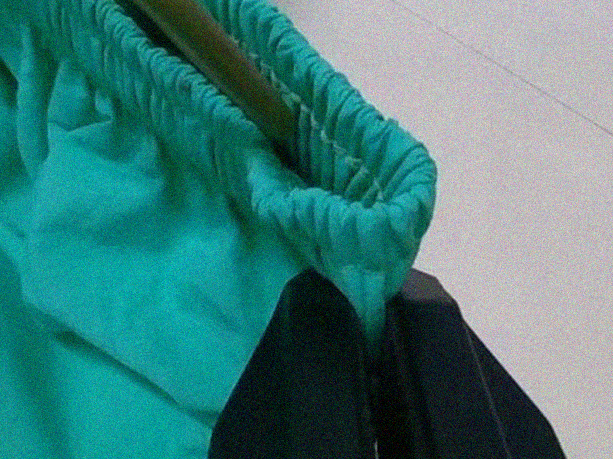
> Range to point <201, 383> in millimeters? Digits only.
108
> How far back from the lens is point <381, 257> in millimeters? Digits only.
75
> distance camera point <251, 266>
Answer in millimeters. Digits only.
107
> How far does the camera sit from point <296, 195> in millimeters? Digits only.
81
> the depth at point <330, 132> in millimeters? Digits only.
88
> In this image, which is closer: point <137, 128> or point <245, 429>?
point <245, 429>
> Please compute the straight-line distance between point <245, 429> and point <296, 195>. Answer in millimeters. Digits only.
28
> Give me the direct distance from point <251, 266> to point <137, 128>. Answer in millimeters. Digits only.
34
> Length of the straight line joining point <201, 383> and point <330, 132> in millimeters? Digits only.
47
